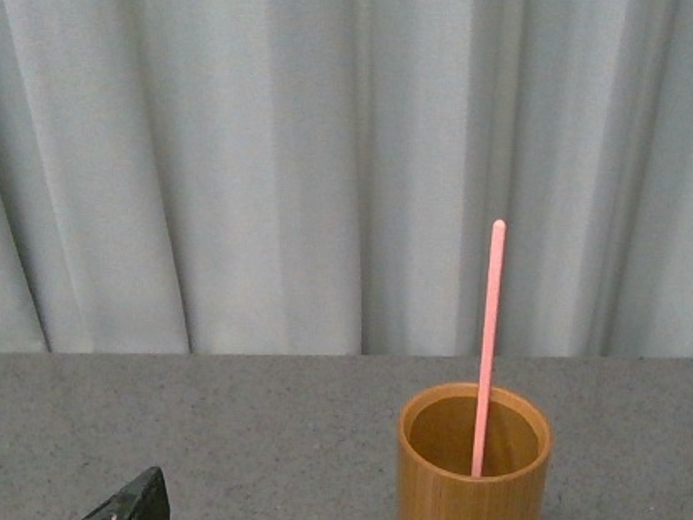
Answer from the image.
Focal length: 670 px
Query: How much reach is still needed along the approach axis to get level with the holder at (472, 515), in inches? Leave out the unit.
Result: 6.6
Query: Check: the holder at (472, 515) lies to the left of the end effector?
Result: no
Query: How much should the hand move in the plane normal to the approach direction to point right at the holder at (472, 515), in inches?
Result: right: 1.6, down: 6.9
